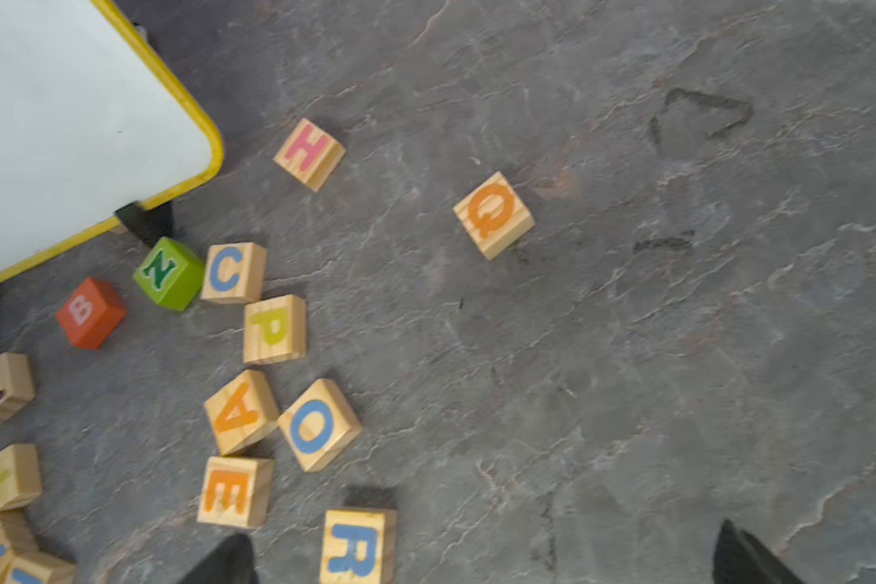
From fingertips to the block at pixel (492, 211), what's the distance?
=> The gap is 18.9cm.
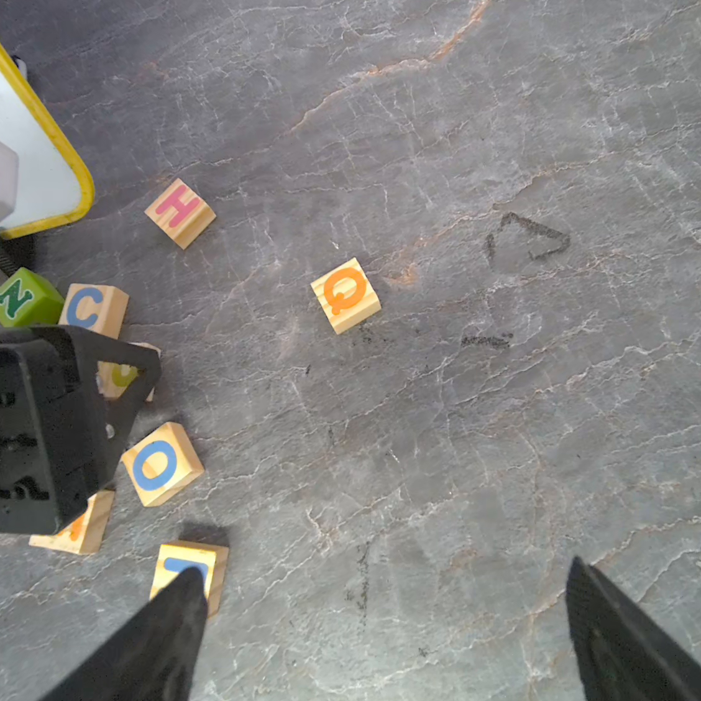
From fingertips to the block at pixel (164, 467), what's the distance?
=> The gap is 17.0cm.
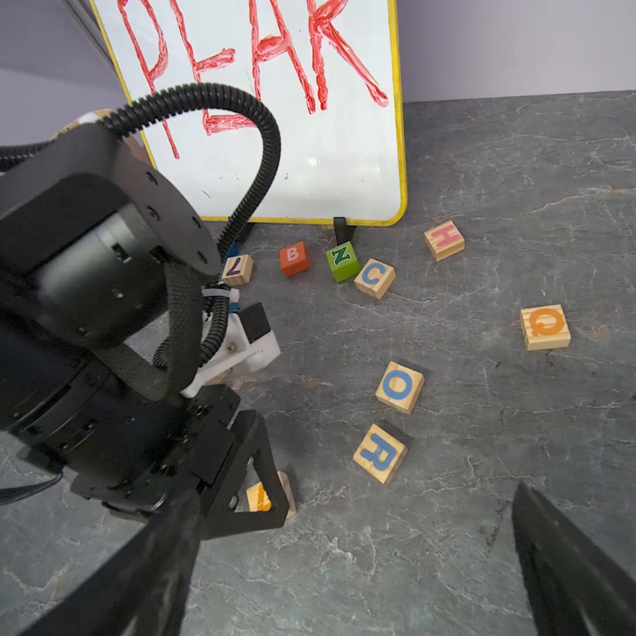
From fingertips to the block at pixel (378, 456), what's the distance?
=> The gap is 17.7cm.
